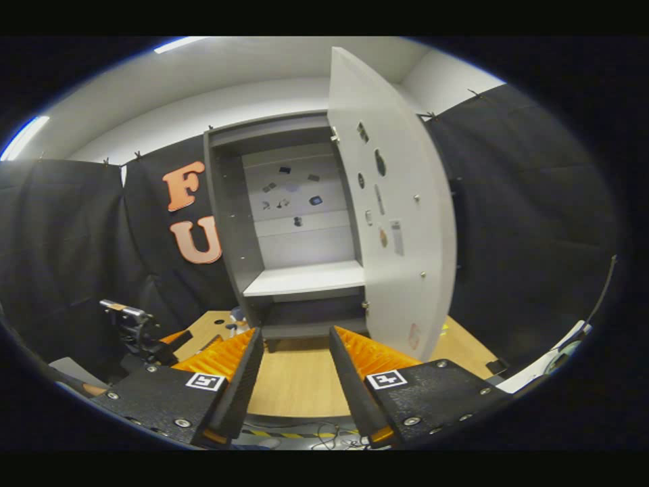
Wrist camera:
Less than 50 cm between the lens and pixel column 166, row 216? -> no
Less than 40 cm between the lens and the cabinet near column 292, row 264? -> no
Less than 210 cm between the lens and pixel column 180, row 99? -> yes
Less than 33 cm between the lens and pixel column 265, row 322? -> no
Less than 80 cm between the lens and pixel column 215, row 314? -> no
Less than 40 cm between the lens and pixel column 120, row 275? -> no
